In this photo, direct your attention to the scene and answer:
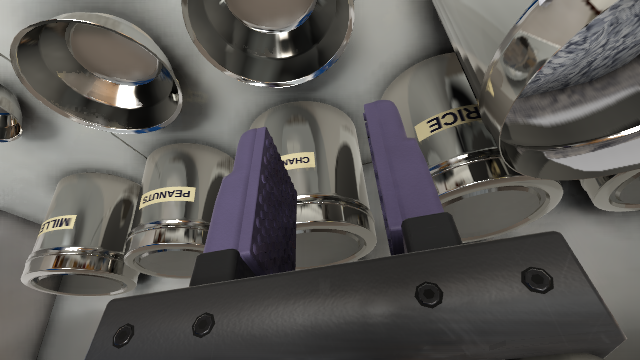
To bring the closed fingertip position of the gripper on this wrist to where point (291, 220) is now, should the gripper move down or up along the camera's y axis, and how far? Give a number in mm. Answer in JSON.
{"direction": "down", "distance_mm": 25}

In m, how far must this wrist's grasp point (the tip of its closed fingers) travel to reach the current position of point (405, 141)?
0.041

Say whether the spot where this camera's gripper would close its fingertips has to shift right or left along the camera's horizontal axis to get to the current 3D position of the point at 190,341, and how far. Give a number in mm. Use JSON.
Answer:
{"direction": "left", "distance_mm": 27}

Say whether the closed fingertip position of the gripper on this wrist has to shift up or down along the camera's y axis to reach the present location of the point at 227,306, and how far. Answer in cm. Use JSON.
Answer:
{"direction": "down", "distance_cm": 3.5}

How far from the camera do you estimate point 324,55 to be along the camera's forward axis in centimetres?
37.5

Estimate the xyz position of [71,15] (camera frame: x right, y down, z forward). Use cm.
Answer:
(-23.6, -15.6, 32.2)

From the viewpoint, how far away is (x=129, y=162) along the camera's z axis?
0.590 m

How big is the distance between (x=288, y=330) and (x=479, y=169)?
1.103 ft

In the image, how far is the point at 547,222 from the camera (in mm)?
501

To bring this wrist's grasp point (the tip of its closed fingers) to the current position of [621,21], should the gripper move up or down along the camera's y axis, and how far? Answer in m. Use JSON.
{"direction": "up", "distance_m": 0.106}

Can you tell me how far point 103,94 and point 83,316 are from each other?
516 mm

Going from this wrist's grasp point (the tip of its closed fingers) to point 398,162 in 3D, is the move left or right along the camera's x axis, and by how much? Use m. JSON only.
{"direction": "right", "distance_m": 0.019}

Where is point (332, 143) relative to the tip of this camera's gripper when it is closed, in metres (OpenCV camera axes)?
(0.015, -0.040, 0.333)

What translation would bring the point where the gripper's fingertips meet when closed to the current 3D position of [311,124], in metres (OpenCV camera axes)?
(-0.014, -0.067, 0.340)

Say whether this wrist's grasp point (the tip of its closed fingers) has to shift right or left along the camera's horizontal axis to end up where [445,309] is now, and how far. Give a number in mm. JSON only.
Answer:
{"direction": "right", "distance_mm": 19}

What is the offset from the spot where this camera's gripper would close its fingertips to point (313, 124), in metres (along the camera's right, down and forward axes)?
(-0.011, -0.067, 0.341)

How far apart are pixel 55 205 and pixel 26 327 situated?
31.2 centimetres

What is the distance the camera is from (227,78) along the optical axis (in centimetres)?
45.3

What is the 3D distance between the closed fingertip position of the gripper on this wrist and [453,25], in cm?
20.5

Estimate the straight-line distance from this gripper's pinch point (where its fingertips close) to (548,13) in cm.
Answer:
14.2
